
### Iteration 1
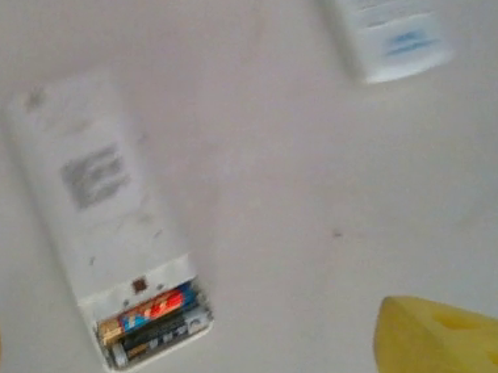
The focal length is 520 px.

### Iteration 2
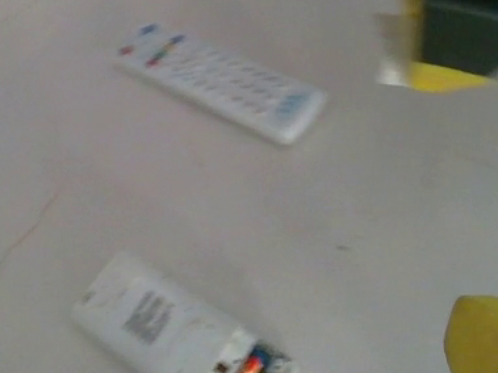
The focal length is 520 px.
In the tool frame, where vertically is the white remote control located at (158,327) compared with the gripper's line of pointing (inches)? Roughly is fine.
6 inches down
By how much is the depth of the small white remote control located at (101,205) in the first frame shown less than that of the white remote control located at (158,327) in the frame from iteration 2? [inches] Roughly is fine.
3 inches
